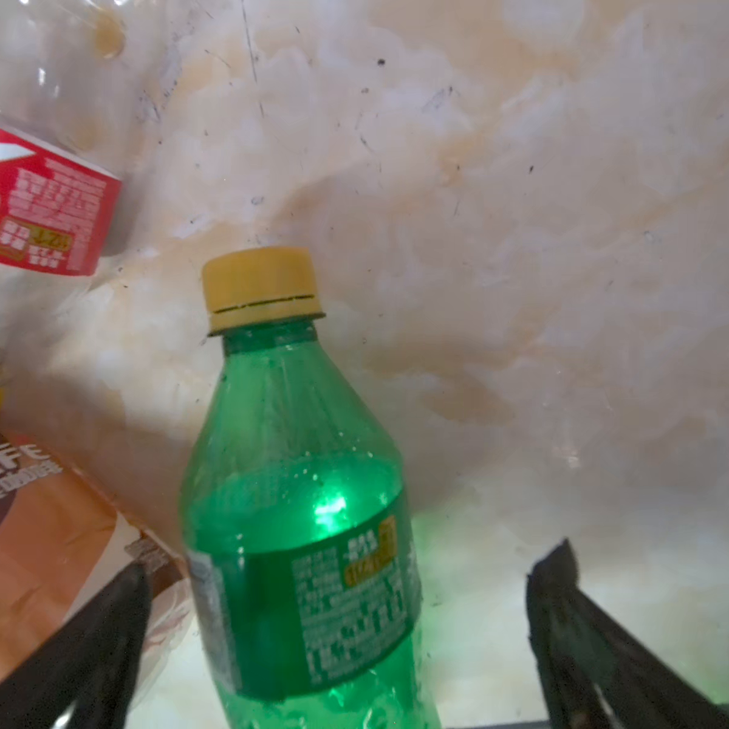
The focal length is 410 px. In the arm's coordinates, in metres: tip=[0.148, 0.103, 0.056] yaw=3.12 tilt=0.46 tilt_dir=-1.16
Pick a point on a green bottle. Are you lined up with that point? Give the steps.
Green bottle: at (305, 583)
Going straight down, the gripper lands at: (333, 592)
Gap right in the image ≈ -0.005 m
Gap up in the image ≈ 0.004 m
Image right, in the arm's axes = (cos(yaw), sin(yaw)) = (cos(3.12), sin(3.12)) = (-1.000, 0.022)
Image up, in the arm's axes = (-sin(yaw), cos(yaw)) = (-0.022, -1.000)
Move = gap right · image right + gap up · image up = -0.005 · (-1.000, 0.022) + 0.004 · (-0.022, -1.000) = (0.005, -0.004) m
Goal = tip + move = (0.148, 0.103) + (0.005, -0.004) = (0.153, 0.099) m
Length of the move = √(0.005² + (-0.004)²) = 0.006 m
Lined up (within 0.02 m)? 0.006 < 0.02, so yes
